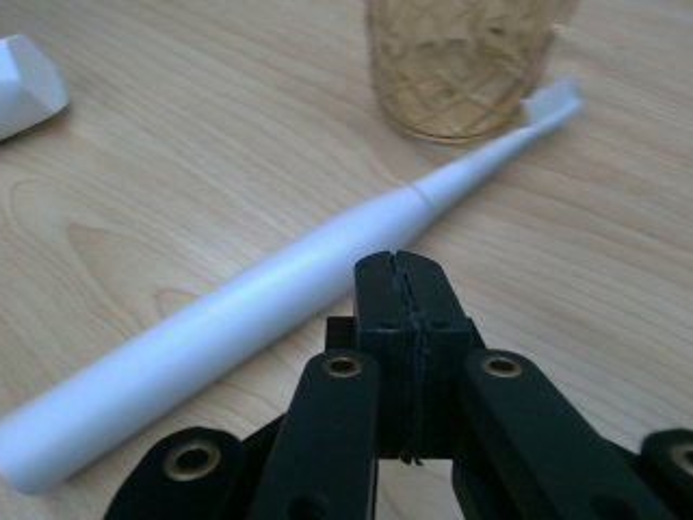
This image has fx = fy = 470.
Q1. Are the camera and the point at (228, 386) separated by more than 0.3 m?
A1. Nope

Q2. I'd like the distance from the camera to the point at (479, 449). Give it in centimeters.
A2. Depth: 6.8 cm.

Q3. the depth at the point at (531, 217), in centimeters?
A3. The point at (531, 217) sits about 17.5 cm away.

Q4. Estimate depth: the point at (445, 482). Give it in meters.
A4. About 0.132 m.

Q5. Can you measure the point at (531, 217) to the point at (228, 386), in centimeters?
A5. Roughly 12.4 cm in a straight line.

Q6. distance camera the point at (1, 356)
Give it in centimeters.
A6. About 16.9 cm from the camera.

